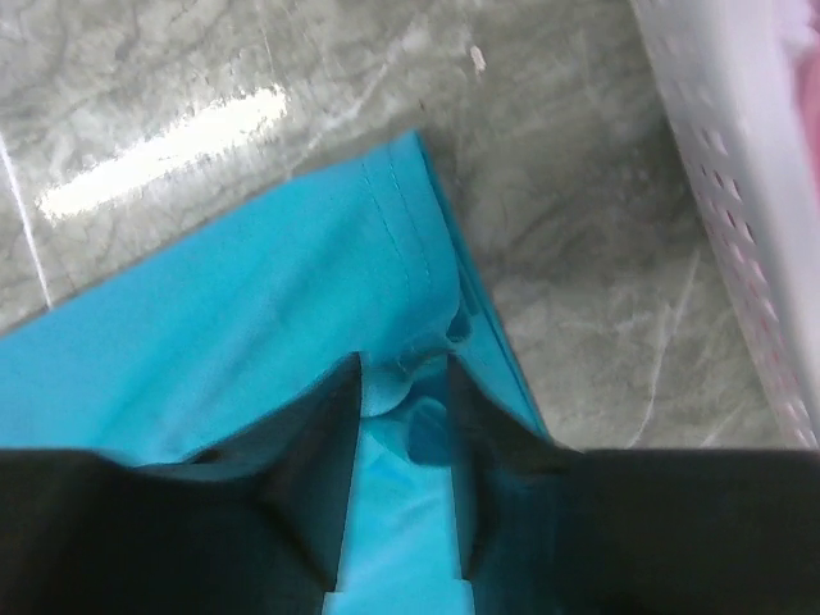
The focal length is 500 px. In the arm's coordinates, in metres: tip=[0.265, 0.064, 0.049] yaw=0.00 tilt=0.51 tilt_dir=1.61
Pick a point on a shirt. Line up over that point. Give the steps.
Shirt: at (256, 320)
Going straight down, the gripper lands at: (407, 330)
Offset right in the picture ≈ -0.055 m
Offset up in the picture ≈ 0.001 m
Picture right, in the arm's axes = (cos(yaw), sin(yaw)) = (cos(0.00), sin(0.00)) = (1.000, 0.000)
Picture up, in the arm's axes = (-sin(yaw), cos(yaw)) = (0.000, 1.000)
Move = offset right × picture right + offset up × picture up = -0.055 × (1.000, 0.000) + 0.001 × (0.000, 1.000) = (-0.055, 0.001) m
Goal = tip + move = (0.265, 0.064) + (-0.055, 0.001) = (0.210, 0.065) m
Distance to move = √((-0.055)² + 0.001²) = 0.055 m
Already lined up (within 0.02 m)? 0.055 ≥ 0.02, so no
